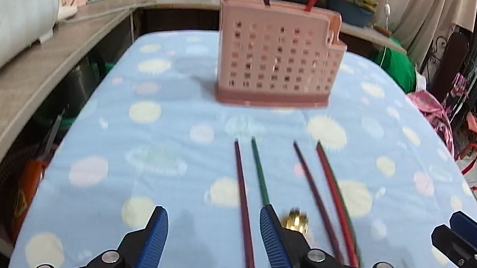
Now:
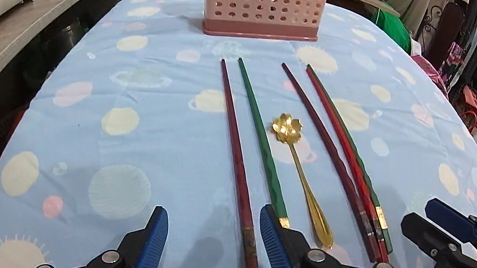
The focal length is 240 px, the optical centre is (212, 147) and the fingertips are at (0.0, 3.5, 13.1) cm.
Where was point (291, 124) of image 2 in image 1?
[299, 223]
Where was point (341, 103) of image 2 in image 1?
[346, 186]
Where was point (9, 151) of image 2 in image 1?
[30, 226]
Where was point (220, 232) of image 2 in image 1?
out of view
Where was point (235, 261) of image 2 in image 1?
out of view
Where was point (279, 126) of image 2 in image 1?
[288, 223]
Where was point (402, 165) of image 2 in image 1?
[396, 244]
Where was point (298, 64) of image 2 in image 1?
[309, 141]
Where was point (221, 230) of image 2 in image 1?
out of view
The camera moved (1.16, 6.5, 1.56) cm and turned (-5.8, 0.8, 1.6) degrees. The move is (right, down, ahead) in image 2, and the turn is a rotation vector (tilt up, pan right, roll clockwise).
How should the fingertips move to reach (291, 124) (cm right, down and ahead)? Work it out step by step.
In image 1: (299, 223)
Lens distortion: too large to triangulate
Depth by eye ≈ 20.0 cm
Right of the camera ≈ 6.9 cm
Down from the camera ≈ -2.0 cm
Offset = (right, down, depth) − fingertips = (6.9, -2.0, 20.0) − (0.0, 3.5, 13.1) = (6.9, -5.5, 6.9) cm
Is that point where the fingertips would close? no
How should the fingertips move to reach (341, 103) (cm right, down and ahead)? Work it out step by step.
In image 1: (346, 186)
Lens distortion: too large to triangulate
Depth by eye ≈ 23.7 cm
Right of the camera ≈ 14.3 cm
Down from the camera ≈ -4.9 cm
Offset = (right, down, depth) − fingertips = (14.3, -4.9, 23.7) − (0.0, 3.5, 13.1) = (14.3, -8.4, 10.6) cm
Is that point where the fingertips would close? no
